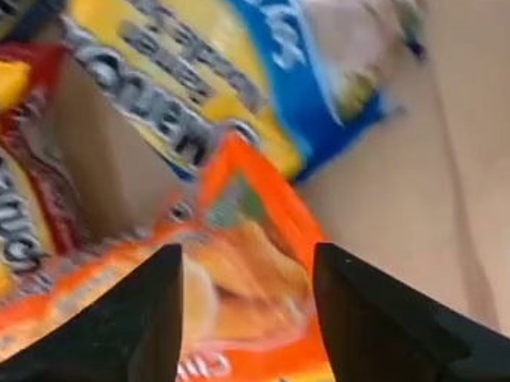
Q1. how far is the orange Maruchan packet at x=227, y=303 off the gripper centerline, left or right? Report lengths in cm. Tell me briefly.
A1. Looks like 0.5cm left.

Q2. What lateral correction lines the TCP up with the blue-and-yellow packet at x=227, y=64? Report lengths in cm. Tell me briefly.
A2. 0.5cm left, roughly.

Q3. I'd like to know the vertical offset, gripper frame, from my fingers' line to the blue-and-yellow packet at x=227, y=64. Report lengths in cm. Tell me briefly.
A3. 3.7cm up in the tool frame.

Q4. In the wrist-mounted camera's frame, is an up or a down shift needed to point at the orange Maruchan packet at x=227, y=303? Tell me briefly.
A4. Direction: down.

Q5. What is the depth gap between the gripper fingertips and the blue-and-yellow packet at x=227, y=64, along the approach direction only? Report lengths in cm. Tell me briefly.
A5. 5.1cm.

